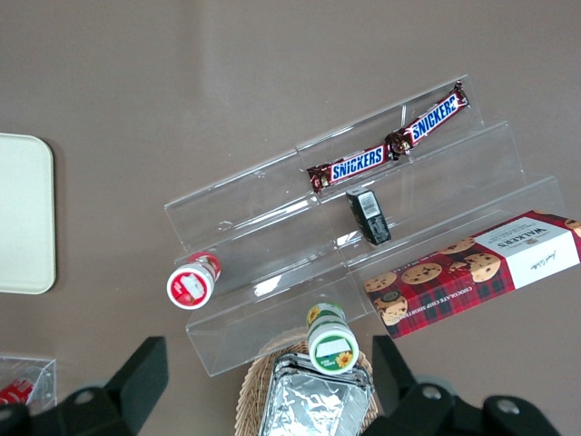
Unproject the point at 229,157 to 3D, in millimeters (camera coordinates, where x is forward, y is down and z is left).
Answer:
(569, -91, 106)

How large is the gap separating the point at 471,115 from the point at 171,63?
0.473 m

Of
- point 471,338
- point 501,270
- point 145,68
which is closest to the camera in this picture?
point 501,270

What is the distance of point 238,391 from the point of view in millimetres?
630

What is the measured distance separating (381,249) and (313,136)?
0.206m

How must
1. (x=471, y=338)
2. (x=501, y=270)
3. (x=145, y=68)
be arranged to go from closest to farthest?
1. (x=501, y=270)
2. (x=145, y=68)
3. (x=471, y=338)

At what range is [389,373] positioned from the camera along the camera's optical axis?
11.4 cm

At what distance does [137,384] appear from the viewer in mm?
118

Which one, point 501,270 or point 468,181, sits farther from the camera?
point 468,181

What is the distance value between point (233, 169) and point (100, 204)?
0.722 ft

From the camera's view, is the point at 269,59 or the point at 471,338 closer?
the point at 269,59

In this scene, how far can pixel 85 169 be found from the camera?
0.568m

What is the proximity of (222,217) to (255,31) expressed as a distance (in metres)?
0.289

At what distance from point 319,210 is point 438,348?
1.039 feet

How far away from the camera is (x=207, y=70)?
1.813 ft

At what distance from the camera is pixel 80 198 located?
57.5 cm

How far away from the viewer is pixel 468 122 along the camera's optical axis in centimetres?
57.2

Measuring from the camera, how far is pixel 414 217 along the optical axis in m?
0.592

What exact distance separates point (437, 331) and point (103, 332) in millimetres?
565

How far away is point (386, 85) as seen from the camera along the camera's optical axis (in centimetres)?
56.2

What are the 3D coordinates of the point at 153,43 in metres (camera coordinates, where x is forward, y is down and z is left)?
(0.545, -0.259, 0.214)

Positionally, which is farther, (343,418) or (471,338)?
(471,338)

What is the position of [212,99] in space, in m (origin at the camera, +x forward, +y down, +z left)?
(0.558, -0.180, 0.129)
